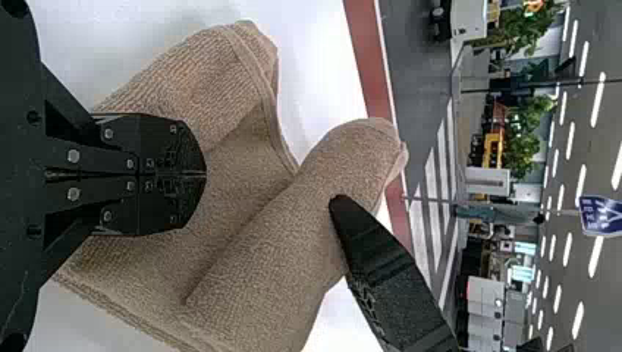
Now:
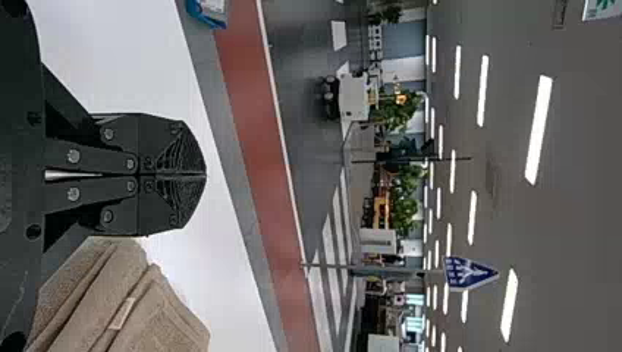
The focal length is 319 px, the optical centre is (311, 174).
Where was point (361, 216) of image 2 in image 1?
[468, 154]
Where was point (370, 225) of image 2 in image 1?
[478, 164]
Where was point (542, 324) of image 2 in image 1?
out of view
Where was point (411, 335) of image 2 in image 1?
[517, 283]
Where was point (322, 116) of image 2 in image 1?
[428, 39]
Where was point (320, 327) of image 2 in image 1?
[419, 261]
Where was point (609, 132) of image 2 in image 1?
out of view
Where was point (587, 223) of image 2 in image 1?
out of view
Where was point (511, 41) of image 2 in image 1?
out of view
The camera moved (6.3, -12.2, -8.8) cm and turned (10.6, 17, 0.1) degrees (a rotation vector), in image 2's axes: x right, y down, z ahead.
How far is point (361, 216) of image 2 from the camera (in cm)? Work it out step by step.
Same point in image 1: (468, 154)
Lens distortion: small
Corrected for the turn = (468, 154) rotated by (-10.6, -17, -0.1) degrees = (363, 213)
Parallax in y = 213 − 216 = -3 px, too small to triangulate
Estimated depth ≈ 912.7 cm
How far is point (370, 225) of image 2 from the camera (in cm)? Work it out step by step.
Same point in image 1: (478, 164)
Lens distortion: small
Corrected for the turn = (478, 164) rotated by (-10.6, -17, -0.1) degrees = (372, 222)
Parallax in y = 222 − 225 = -3 px, too small to triangulate
Estimated depth ≈ 896.5 cm
